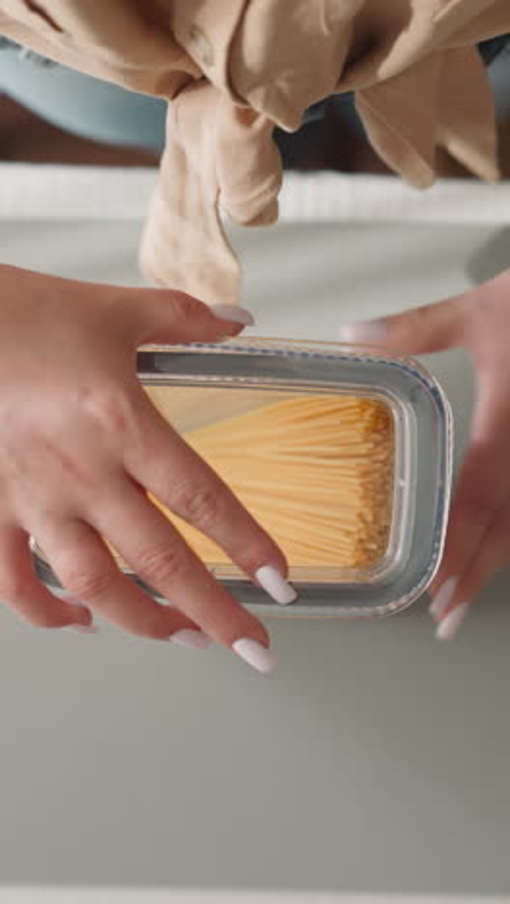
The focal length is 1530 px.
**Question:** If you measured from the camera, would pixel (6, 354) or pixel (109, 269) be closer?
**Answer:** pixel (6, 354)

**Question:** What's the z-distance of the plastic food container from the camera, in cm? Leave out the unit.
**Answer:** 58

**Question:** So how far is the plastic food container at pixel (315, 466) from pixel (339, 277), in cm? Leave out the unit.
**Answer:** 18

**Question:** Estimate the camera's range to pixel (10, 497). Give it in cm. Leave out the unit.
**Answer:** 51

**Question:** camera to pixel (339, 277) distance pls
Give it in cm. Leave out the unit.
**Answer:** 74

